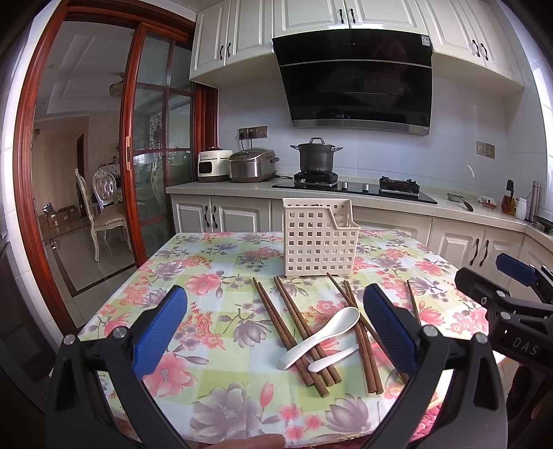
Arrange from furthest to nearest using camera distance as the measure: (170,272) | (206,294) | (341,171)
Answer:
(341,171)
(170,272)
(206,294)

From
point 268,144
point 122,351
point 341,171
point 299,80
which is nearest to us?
point 122,351

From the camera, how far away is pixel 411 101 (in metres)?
0.877

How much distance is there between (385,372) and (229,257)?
0.423m

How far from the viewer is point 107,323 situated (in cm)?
25.1

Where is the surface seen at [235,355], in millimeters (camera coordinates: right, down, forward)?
(-51, 166, 238)

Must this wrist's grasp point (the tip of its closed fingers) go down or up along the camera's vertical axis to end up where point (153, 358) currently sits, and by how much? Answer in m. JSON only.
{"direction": "down", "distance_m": 0.022}

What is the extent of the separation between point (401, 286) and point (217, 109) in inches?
73.45

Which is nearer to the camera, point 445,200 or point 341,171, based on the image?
point 445,200

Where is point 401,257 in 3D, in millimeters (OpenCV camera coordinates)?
(336, 80, 497)

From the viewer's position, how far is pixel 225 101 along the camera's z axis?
1571mm

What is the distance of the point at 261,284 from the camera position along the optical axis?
0.406 m

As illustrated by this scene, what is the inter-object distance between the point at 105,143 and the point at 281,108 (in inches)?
161.92

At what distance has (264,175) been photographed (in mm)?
1329

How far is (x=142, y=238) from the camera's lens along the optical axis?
1.277m

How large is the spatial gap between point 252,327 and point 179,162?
5.352ft

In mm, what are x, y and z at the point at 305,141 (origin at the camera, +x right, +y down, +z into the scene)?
(212, -606, 1410)

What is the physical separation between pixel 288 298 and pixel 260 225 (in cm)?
75.0

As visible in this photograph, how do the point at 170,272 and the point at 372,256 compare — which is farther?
the point at 372,256

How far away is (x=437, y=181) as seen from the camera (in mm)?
1089

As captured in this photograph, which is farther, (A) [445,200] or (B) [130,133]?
(B) [130,133]

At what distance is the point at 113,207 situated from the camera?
7.835 feet

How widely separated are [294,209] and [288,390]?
28.6 centimetres

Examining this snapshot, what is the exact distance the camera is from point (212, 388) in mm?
184

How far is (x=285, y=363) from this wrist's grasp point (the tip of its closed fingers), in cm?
15.3

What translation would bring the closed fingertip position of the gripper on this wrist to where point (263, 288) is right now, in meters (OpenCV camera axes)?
(-0.023, 0.078, 0.250)

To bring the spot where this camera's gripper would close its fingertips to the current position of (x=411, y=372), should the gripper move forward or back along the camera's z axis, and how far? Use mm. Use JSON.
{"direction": "back", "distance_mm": 78}
